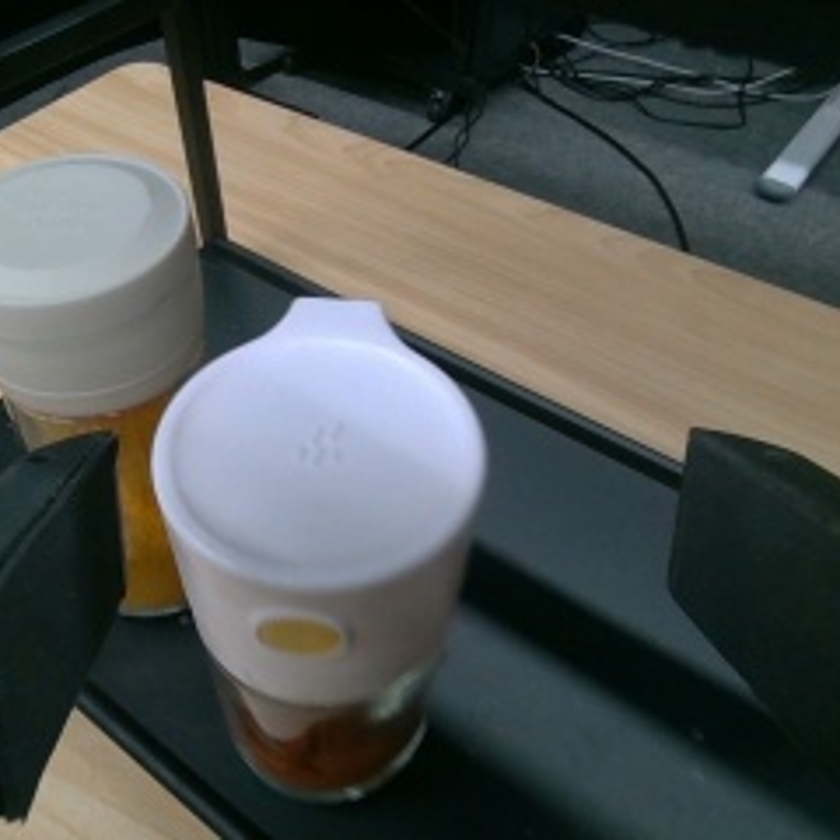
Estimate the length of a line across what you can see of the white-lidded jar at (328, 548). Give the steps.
Actual size ≈ 5.4 cm
Opposite edges: (186, 590), (478, 504)
Apparent size = sqrt((478 - 186)^2 + (590 - 504)^2) = 304 px
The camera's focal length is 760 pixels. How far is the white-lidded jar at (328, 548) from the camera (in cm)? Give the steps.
Distance = focal length * actual size / apparent size = 760 * 5.4 / 304 = 13.5 cm
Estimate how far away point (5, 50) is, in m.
0.248
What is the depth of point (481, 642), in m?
0.247
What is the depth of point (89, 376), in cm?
16.6
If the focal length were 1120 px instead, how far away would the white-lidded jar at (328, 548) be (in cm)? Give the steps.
Distance = focal length * actual size / apparent size = 1120 * 5.4 / 304 = 19.9 cm
